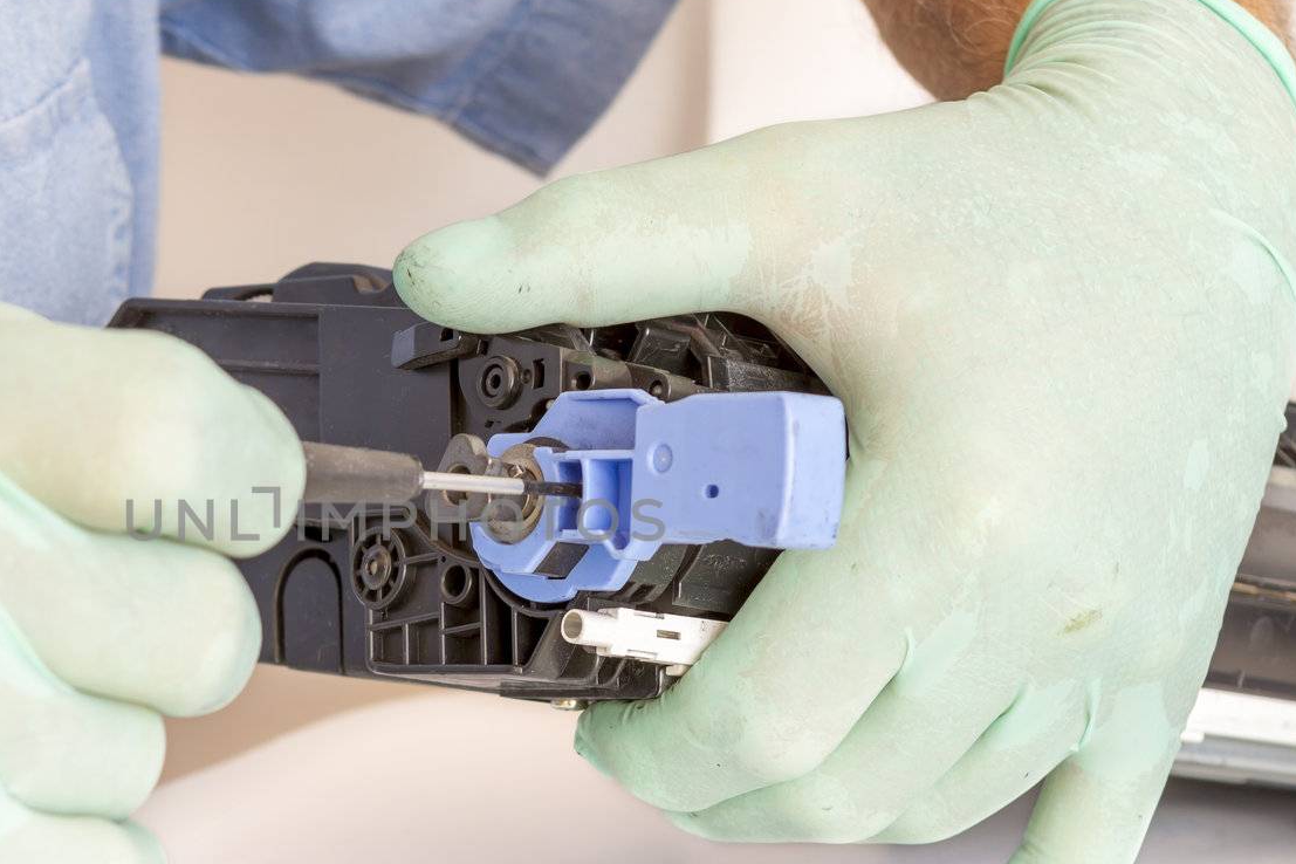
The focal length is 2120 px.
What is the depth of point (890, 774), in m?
0.39
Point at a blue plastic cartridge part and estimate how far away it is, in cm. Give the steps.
Location: (669, 482)
Opposite edges: (471, 530), (845, 445)
Apparent span = sqrt((845 - 471)^2 + (530 - 445)^2) = 384 px
Actual span ≈ 6.1 cm
Depth = focal length * actual span / apparent span = 2120 * 6.1 / 384 = 33.7 cm
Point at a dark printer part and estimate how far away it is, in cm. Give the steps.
Location: (494, 432)
Opposite edges: (112, 324), (831, 533)
Apparent span = sqrt((831 - 112)^2 + (533 - 324)^2) = 749 px
Actual span ≈ 13.5 cm
Depth = focal length * actual span / apparent span = 2120 * 13.5 / 749 = 38.2 cm
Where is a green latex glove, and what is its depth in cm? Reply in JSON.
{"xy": [974, 441], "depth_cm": 37.0}
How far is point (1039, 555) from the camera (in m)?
0.37
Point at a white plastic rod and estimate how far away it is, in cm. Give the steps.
Location: (643, 636)
Opposite edges: (560, 626), (715, 638)
Apparent span = sqrt((715 - 560)^2 + (638 - 626)^2) = 155 px
Actual span ≈ 2.7 cm
Depth = focal length * actual span / apparent span = 2120 * 2.7 / 155 = 36.9 cm
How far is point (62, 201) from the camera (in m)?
0.50
